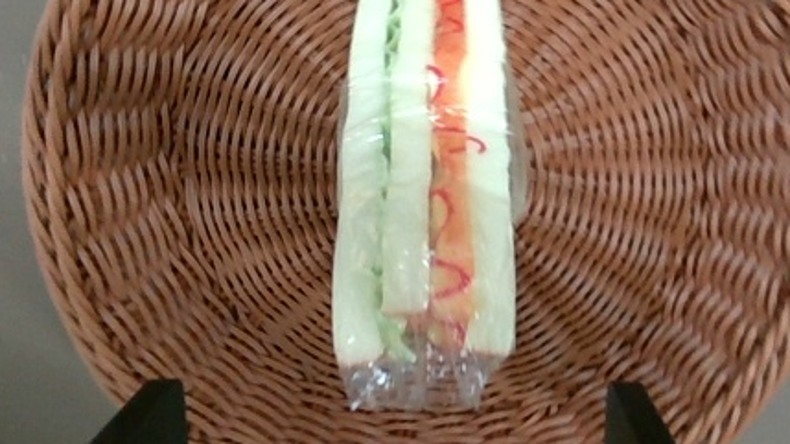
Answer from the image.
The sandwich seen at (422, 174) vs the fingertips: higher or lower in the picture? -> higher
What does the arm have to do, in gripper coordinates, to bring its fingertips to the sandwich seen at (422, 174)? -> right: 0.3 cm, up: 4.2 cm, forward: 4.8 cm
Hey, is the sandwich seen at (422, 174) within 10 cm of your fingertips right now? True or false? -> true
